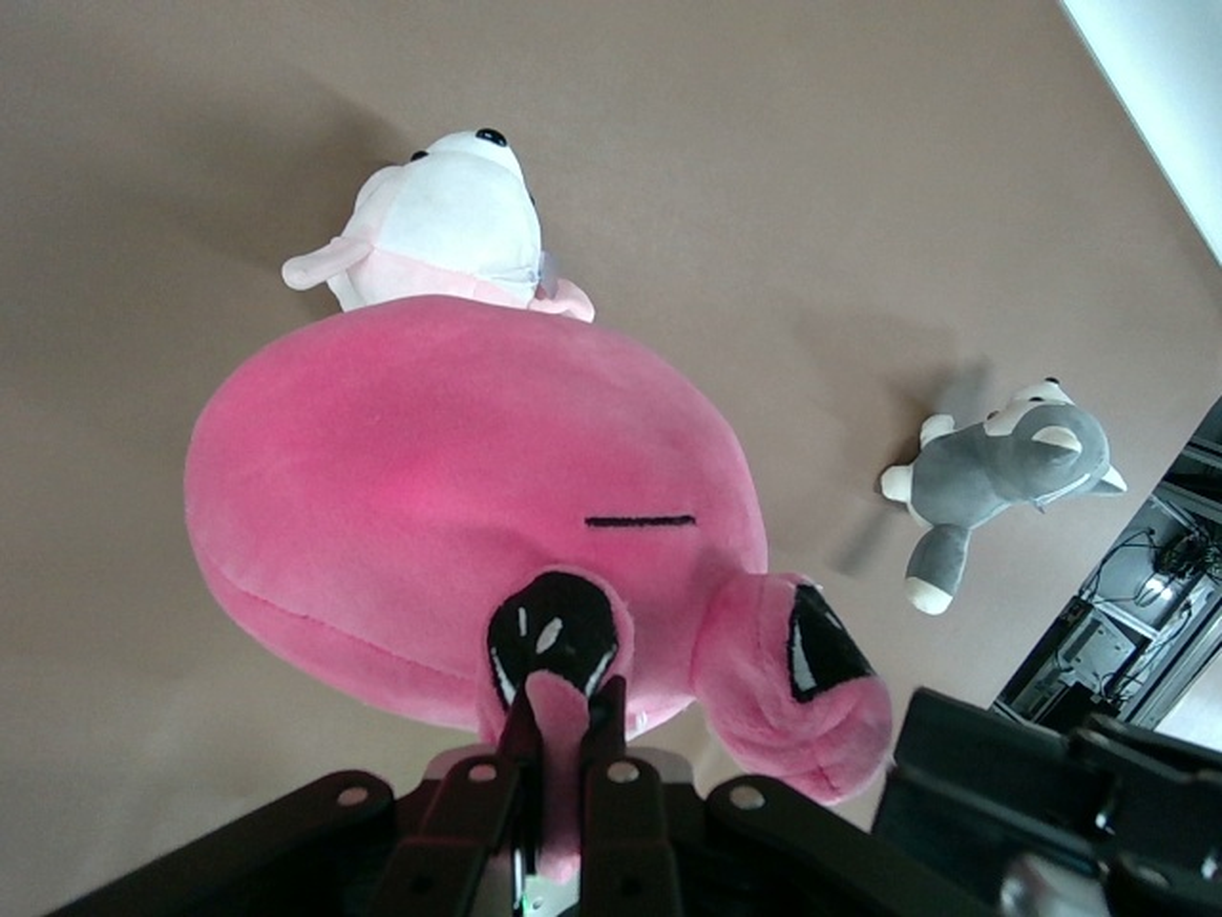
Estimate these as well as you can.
Find the depth of the pink toy at (455, 501). approximately 7.1 in
Give an estimate of the overall length of the pink toy at (455, 501). approximately 6.3 in
